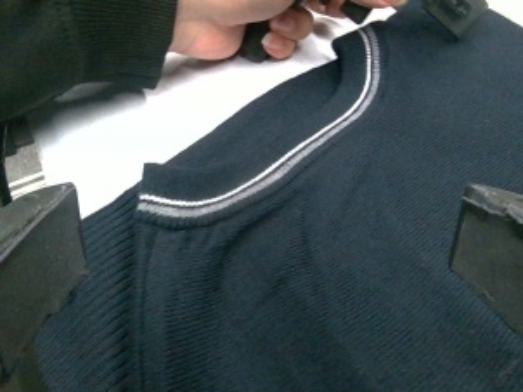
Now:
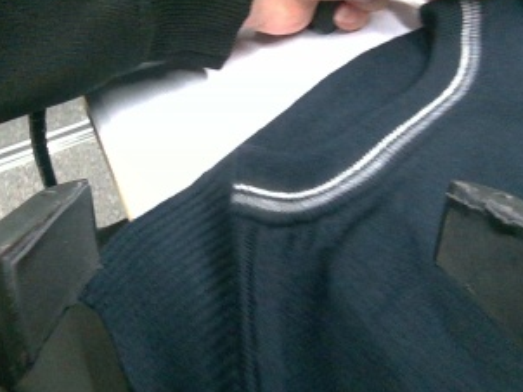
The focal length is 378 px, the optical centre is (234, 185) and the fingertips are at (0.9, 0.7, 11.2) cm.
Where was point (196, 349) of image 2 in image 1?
[93, 339]
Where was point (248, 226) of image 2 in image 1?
[148, 229]
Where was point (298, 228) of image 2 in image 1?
[195, 230]
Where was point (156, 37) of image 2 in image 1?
[89, 60]
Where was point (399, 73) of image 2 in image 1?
[310, 98]
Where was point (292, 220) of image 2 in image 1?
[189, 224]
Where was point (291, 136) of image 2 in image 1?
[207, 155]
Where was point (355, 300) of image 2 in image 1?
[243, 291]
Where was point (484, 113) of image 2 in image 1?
[377, 130]
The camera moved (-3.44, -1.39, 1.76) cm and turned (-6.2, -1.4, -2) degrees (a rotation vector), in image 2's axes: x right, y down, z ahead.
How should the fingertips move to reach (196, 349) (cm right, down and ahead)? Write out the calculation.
Same point in image 1: (93, 339)
Lens distortion: small
Without the rotation = (93, 339) rotated by (6.2, 1.4, 2) degrees = (104, 288)
Shift in x = 104 - 196 = -92 px
Pixels from centre = 104 - 234 = -130 px
Depth = (focal length · move right - pixels from centre · move ahead) / shift = (378 · (-3.44) - (-130) · 1.76) / (-92) = (-1300.32 - (-228.8)) / (-92) = -1071.52 / (-92) = 11.6 cm
Right of the camera = (x - centre x) · depth / focal length = (196 - 234) · 11.6 / 378 = -1.2 cm
Down from the camera = (y - centre y) · depth / focal length = (349 - 185) · 11.6 / 378 = 5.0 cm
Offset = (right, down, depth) - fingertips = (-1.2, 5.0, 11.6) - (0.9, 0.7, 11.2) = (-2.1, 4.3, 0.4) cm
Between the fingers? no
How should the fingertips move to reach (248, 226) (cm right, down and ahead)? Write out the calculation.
Same point in image 1: (148, 229)
Lens distortion: small
Without the rotation = (148, 229) rotated by (6.2, 1.4, 2) degrees = (157, 185)
Shift in x = 157 - 248 = -91 px
Pixels from centre = 157 - 234 = -77 px
Depth = (focal length · move right - pixels from centre · move ahead) / shift = (378 · (-3.44) - (-77) · 1.76) / (-91) = (-1300.32 - (-135.52)) / (-91) = -1164.8 / (-91) = 12.8 cm
Right of the camera = (x - centre x) · depth / focal length = (248 - 234) · 12.8 / 378 = 0.5 cm
Down from the camera = (y - centre y) · depth / focal length = (226 - 185) · 12.8 / 378 = 1.4 cm
Offset = (right, down, depth) - fingertips = (0.5, 1.4, 12.8) - (0.9, 0.7, 11.2) = (-0.4, 0.7, 1.6) cm
Between the fingers? maybe
